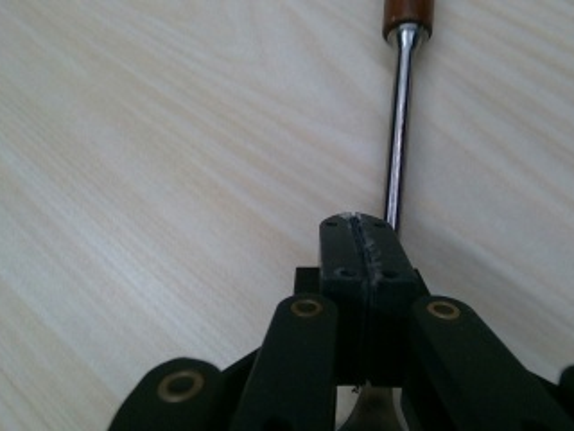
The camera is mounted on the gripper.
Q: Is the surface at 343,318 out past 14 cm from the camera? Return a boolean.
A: False
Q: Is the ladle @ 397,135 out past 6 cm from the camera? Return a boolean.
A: True
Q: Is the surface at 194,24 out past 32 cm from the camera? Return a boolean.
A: False
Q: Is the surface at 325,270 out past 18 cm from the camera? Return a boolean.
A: False
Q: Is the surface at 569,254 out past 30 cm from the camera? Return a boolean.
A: False
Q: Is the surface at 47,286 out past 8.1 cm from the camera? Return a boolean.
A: True
